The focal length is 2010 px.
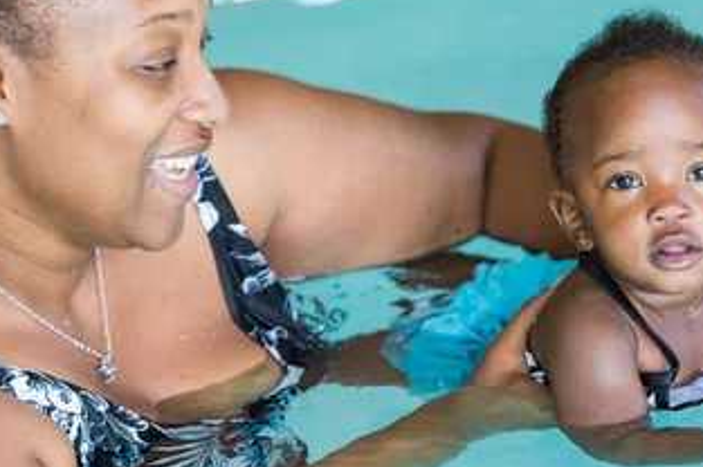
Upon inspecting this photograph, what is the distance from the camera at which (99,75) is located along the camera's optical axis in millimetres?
2634

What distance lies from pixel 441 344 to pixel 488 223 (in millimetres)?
275

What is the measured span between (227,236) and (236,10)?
1.85 metres

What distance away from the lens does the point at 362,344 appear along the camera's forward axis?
3.44 m

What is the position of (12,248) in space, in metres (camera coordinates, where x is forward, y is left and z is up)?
(2.87, 0.48, -0.02)

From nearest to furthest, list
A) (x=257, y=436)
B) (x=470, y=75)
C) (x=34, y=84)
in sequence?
(x=34, y=84)
(x=257, y=436)
(x=470, y=75)

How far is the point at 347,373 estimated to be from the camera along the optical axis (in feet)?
11.0

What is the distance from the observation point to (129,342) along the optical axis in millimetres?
3113

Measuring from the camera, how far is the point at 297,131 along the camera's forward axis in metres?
3.29

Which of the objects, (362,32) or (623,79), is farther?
(362,32)

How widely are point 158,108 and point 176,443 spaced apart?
0.60 m

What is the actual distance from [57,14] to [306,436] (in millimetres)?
907

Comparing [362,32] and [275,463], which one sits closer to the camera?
[275,463]

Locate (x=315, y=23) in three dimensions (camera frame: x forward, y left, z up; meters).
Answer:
(4.92, 0.09, 0.52)

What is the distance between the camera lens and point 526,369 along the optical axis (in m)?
3.19

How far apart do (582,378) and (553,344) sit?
71mm

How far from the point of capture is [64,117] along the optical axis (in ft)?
8.71

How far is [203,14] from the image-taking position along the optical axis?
8.83 feet

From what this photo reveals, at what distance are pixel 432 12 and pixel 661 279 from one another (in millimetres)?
2034

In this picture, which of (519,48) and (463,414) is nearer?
(463,414)

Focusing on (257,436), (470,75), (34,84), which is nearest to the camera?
(34,84)

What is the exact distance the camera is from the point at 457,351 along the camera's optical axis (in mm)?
3367

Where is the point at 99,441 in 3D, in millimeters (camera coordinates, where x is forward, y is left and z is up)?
(2896, 362, -298)
